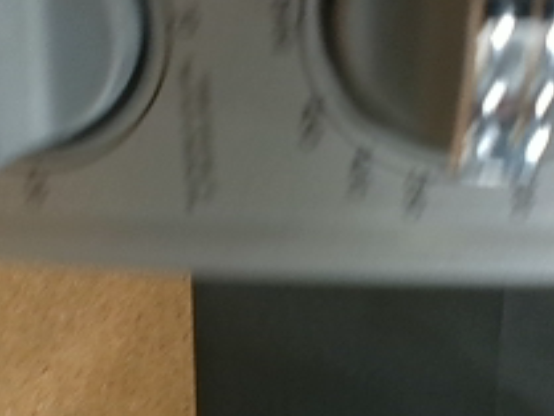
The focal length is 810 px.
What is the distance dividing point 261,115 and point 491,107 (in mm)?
34

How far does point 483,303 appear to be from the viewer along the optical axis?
47.0 centimetres

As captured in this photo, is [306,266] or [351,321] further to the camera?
[351,321]

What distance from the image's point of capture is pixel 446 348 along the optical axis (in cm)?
48.7

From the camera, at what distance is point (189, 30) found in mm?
107

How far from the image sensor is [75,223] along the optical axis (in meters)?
0.118

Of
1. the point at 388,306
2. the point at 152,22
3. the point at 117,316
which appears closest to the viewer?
the point at 152,22

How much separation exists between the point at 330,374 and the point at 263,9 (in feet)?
1.423

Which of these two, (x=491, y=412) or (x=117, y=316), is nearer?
(x=117, y=316)

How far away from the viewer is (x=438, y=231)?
0.113 m

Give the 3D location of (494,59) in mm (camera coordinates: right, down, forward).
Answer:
(22, -15, 83)

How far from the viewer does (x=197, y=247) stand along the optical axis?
0.117m

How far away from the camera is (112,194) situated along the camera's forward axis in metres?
0.116

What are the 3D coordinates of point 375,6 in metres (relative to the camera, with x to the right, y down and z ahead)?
(0.012, -0.025, 0.098)

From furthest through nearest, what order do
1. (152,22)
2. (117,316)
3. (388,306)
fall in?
(388,306)
(117,316)
(152,22)

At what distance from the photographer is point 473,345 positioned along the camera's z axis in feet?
1.579

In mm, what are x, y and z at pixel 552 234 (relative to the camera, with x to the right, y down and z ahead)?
(37, 4, 111)

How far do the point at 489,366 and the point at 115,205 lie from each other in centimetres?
40.7

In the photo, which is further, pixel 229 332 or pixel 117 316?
pixel 229 332

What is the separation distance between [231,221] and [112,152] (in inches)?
0.77

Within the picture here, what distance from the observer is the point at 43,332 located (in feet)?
1.134

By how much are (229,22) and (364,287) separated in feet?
1.289

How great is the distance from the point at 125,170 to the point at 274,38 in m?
0.029
